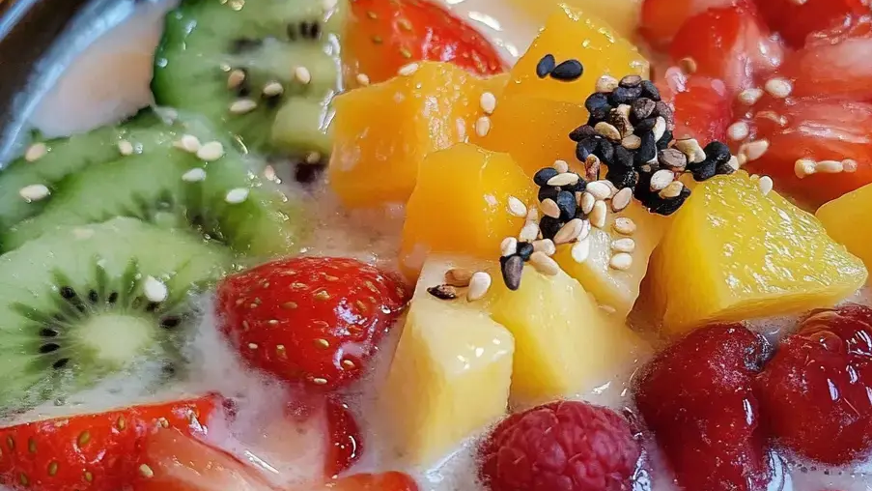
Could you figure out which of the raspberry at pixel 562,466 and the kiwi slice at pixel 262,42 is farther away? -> The kiwi slice, by depth.
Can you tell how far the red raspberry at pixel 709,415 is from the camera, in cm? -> Somewhere near 17 centimeters.
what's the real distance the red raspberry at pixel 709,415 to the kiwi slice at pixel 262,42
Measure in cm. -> Just about 9 centimeters.
